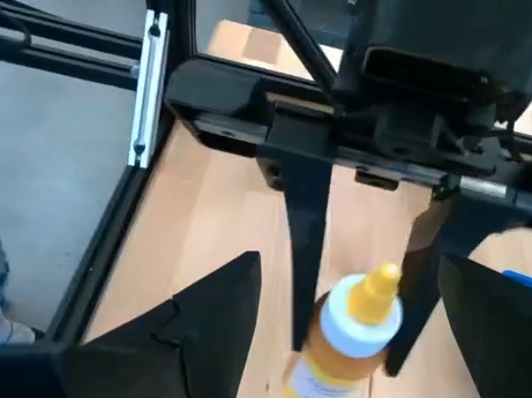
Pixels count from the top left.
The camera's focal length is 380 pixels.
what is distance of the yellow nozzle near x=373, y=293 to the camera The yellow nozzle near x=373, y=293 sits about 13.1 cm away.
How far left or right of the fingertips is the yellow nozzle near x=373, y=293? It's 0.8 cm right.
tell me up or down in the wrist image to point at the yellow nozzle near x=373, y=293 Head down to aim at the yellow nozzle near x=373, y=293.
